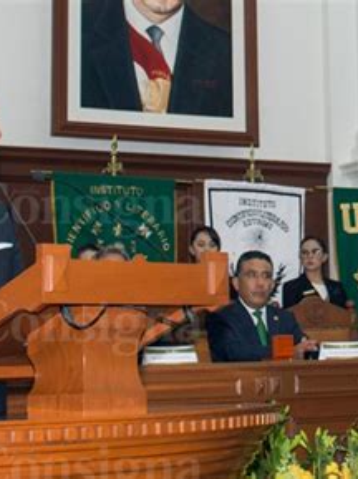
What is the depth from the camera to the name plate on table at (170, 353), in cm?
464.8
